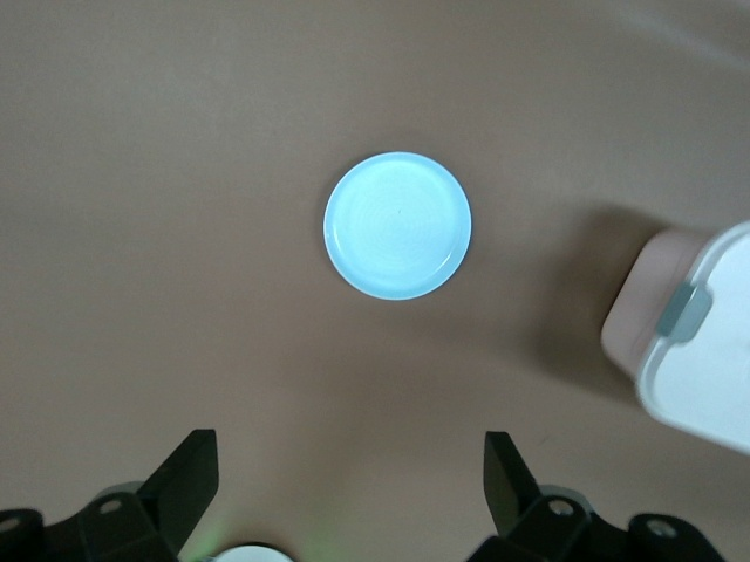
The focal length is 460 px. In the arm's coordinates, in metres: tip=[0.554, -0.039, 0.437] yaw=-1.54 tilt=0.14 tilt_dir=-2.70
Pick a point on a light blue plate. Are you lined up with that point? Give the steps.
Light blue plate: at (396, 223)
Going straight down, the gripper lands at: (351, 261)
Gap right in the picture ~ 0.061 m
Gap up in the picture ~ 0.049 m
Picture right, in the arm's axes = (cos(yaw), sin(yaw)) = (cos(-1.54), sin(-1.54)) = (0.031, -1.000)
Picture up, in the arm's axes = (-sin(yaw), cos(yaw)) = (1.000, 0.031)
Move = gap right * picture right + gap up * picture up = 0.061 * (0.031, -1.000) + 0.049 * (1.000, 0.031) = (0.051, -0.059) m
Goal = tip + move = (0.554, -0.039) + (0.051, -0.059) = (0.605, -0.098) m
Length of the move = sqrt(0.051**2 + (-0.059)**2) = 0.078 m
Lined up (within 0.02 m)? 0.078 >= 0.02, so no
